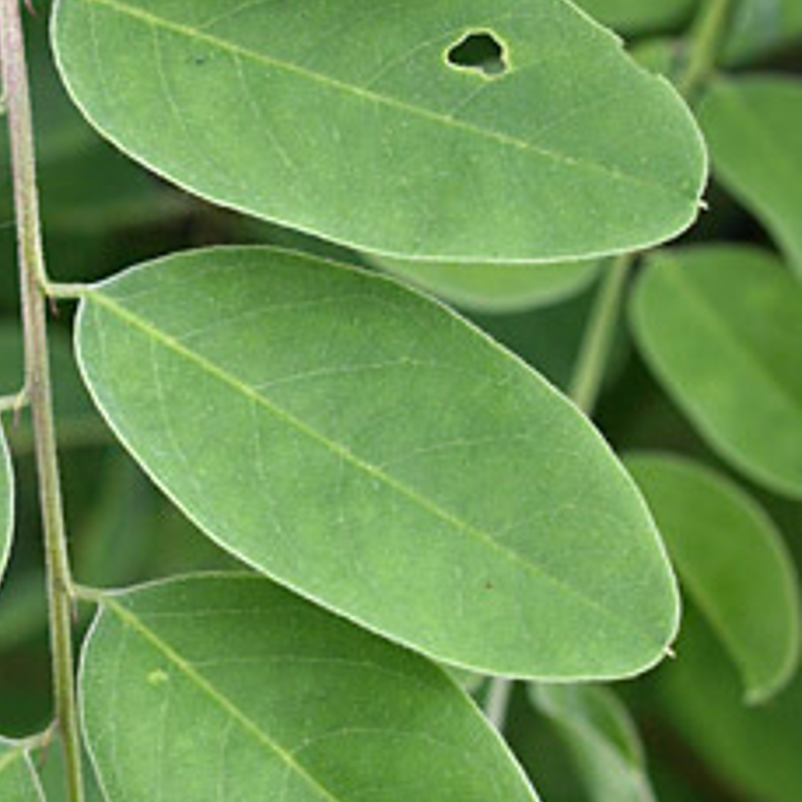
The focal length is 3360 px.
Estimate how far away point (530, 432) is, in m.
0.181
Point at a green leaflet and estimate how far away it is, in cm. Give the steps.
Pixel: (376, 92)
Edges: (61, 1), (698, 183)
Size in the image = sqrt((698 - 61)^2 + (183 - 1)^2) = 662 px
Physical size: about 3.7 cm
Depth = focal length * physical size / size in the image = 3360 * 3.7 / 662 = 18.8 cm
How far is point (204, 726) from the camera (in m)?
0.185
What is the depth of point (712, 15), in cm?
24.7
